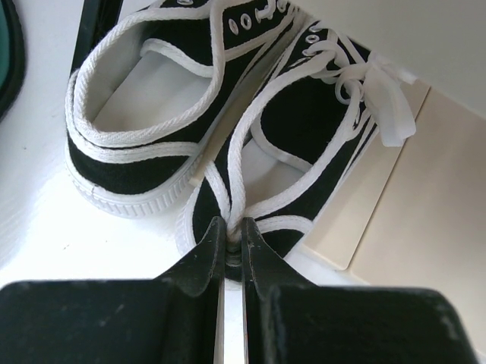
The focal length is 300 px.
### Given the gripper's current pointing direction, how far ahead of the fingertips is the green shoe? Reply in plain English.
To be level with the green shoe, the gripper must still advance 14.8 cm.

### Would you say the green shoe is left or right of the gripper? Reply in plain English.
Relative to the end effector, the green shoe falls on the left.

